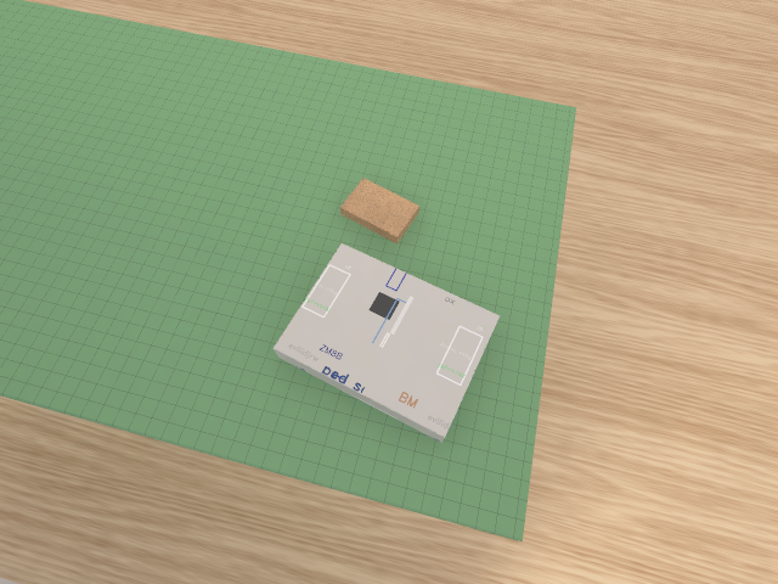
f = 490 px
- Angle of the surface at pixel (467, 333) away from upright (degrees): 90
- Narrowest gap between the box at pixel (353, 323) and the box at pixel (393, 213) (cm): 4.8
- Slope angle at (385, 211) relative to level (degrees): 0
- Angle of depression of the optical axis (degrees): 64
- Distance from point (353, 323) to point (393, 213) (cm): 16.9
